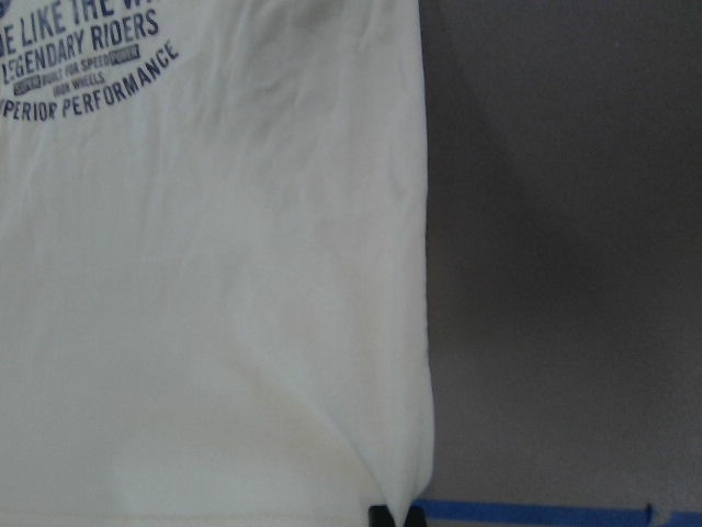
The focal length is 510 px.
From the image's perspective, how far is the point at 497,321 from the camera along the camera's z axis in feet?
0.742

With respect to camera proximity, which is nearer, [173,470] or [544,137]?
[544,137]

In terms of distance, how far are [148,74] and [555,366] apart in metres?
0.244

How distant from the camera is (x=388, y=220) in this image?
22.8 centimetres

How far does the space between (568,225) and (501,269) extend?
33 mm

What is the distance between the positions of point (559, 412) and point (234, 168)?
0.190 metres

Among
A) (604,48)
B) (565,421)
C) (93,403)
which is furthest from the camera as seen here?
(93,403)

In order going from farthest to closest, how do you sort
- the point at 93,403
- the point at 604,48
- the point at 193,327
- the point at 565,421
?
the point at 93,403 → the point at 193,327 → the point at 565,421 → the point at 604,48

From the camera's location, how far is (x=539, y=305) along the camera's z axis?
220 millimetres

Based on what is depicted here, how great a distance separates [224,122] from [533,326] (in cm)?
17.5

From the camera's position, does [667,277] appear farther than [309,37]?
No

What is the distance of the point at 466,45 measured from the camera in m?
0.217

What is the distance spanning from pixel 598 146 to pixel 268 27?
0.516ft

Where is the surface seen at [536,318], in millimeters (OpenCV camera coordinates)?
(80, 25, 221)

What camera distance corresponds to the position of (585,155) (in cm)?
20.8

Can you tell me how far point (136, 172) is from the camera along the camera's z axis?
271 mm

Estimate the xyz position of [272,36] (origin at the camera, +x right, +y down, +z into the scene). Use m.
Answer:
(-0.038, -0.106, 0.239)

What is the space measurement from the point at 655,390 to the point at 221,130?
0.753 ft

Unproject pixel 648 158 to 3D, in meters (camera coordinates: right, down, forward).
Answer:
(0.118, -0.041, 0.202)

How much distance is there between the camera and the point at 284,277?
0.248 meters

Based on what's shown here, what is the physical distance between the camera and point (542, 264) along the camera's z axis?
218mm

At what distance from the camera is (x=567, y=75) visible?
207 mm
